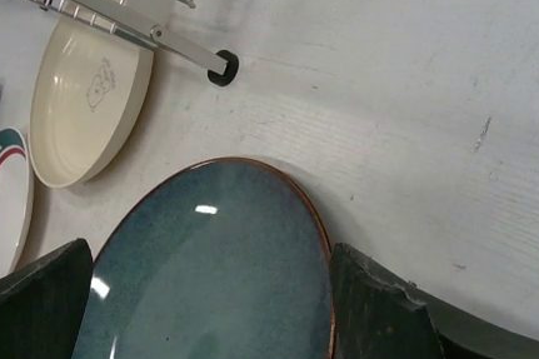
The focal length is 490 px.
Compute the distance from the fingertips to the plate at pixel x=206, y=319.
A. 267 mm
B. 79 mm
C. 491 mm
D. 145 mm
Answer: D
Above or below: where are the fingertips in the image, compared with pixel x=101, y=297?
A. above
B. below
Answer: A
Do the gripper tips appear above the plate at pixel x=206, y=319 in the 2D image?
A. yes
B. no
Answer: A
